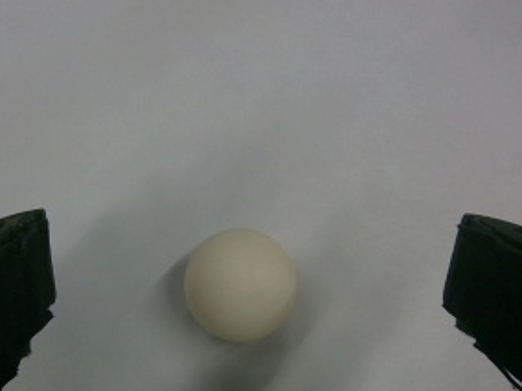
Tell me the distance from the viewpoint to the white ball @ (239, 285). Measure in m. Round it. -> 0.13m
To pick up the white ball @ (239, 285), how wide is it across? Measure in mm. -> 39mm
